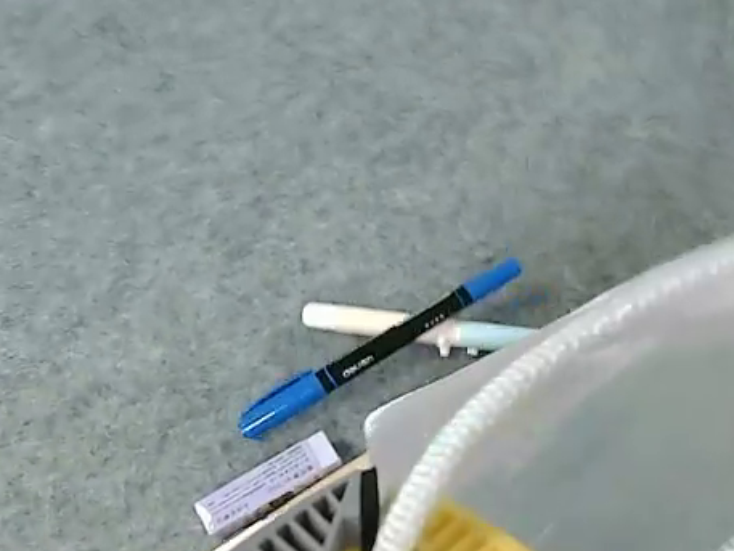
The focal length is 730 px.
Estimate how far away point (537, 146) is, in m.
0.370
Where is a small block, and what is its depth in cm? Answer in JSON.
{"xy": [270, 484], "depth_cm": 30.2}
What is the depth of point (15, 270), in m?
0.352
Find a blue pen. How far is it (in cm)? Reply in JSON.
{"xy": [383, 347], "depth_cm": 31.7}
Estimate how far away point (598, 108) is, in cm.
37.7
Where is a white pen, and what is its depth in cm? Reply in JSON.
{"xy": [341, 318], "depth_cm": 33.1}
